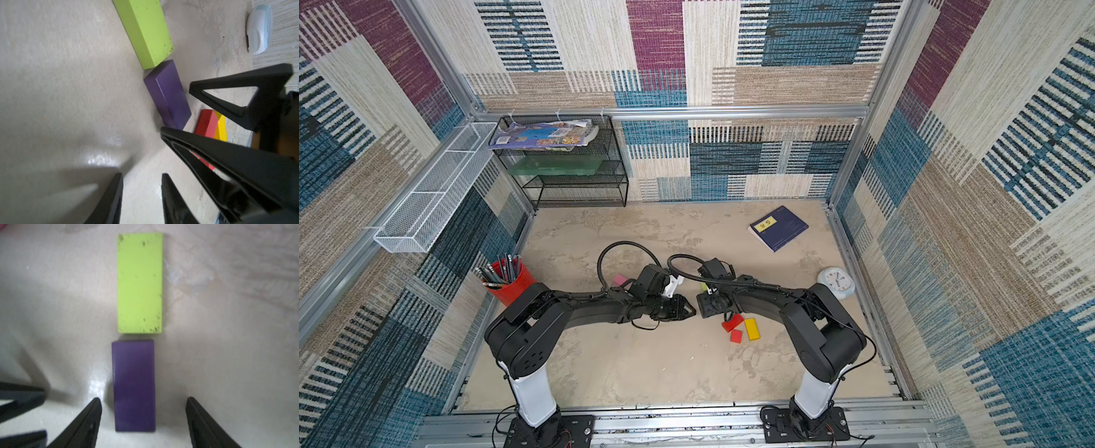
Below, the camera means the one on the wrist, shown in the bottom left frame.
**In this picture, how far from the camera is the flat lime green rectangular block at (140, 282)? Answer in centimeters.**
I'd say 8 centimeters.

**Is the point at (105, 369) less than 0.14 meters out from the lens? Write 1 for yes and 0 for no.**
1

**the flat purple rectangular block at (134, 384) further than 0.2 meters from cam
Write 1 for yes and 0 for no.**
0

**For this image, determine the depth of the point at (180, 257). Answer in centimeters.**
10 centimeters or so.

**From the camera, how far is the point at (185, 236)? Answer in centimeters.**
The camera is 10 centimeters from the point at (185, 236).

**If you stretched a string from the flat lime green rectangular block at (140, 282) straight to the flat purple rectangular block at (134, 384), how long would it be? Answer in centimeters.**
7 centimeters or so.

